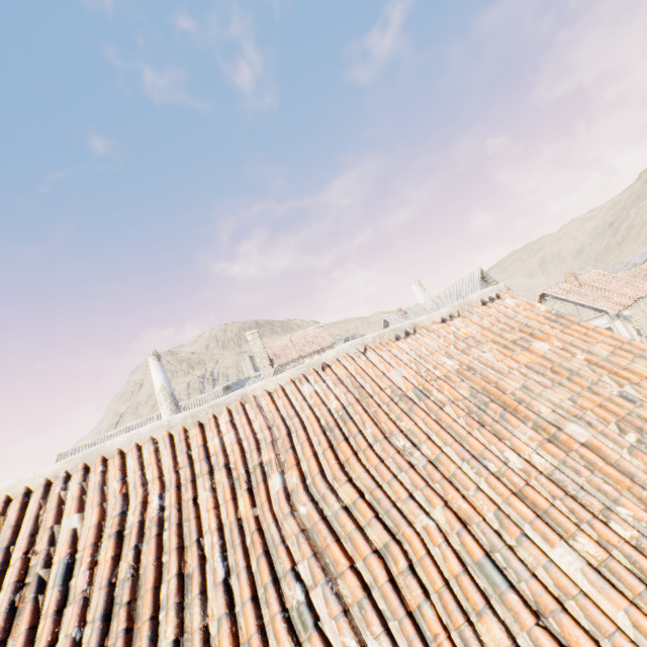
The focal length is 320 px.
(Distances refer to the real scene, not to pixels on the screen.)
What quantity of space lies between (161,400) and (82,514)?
1769cm

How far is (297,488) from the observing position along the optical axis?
3186 mm

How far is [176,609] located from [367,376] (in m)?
2.99

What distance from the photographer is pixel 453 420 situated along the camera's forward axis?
364cm

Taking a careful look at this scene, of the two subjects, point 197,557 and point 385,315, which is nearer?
point 197,557

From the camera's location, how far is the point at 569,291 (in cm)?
2177

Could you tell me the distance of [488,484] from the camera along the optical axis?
3008 mm

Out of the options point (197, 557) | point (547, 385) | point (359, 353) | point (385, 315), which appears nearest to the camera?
point (197, 557)

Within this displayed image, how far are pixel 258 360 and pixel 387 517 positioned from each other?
32.9m

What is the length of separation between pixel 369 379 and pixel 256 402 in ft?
5.07

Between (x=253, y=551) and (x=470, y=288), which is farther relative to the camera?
(x=470, y=288)

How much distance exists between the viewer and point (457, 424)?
141 inches

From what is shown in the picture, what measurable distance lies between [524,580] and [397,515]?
0.97 meters

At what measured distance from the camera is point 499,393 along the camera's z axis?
12.7 feet

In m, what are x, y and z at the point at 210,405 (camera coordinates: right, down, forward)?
(-1.50, 1.10, 4.30)

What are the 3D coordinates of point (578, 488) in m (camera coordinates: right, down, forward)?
(2.26, 1.46, 2.86)

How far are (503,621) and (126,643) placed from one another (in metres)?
2.68

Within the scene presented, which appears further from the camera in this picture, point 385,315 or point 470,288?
point 385,315

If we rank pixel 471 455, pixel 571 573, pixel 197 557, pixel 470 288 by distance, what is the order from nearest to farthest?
pixel 571 573 < pixel 197 557 < pixel 471 455 < pixel 470 288

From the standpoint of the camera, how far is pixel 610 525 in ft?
8.67

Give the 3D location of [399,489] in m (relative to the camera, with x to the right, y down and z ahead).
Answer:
(0.72, 1.56, 3.04)

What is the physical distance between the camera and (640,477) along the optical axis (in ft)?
9.51

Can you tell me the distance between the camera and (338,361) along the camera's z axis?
15.6 feet
